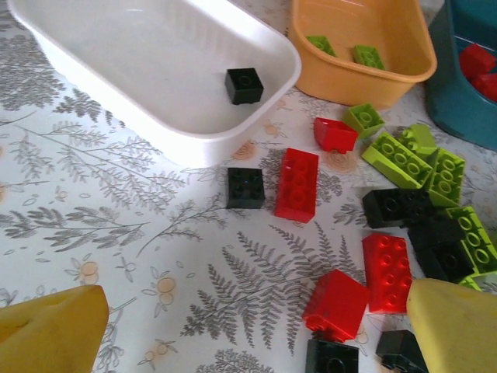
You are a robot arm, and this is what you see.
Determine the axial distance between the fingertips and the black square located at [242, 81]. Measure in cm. 26.0
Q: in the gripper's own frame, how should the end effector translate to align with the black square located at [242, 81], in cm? 1.2 to the left / 3.3 up
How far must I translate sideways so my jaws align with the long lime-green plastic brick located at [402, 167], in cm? 15.5 to the right
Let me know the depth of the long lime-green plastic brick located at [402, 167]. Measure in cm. 31.2
